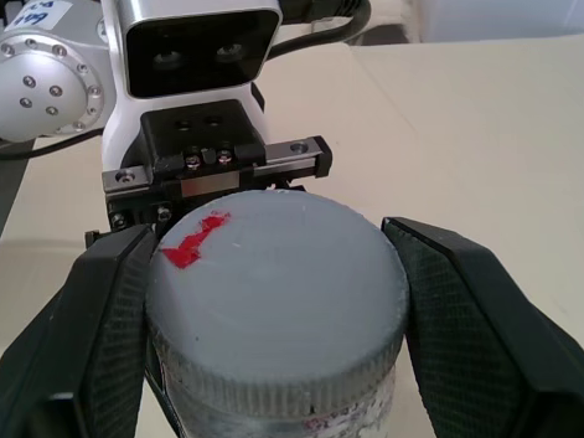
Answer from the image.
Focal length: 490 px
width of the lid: 4.5 centimetres
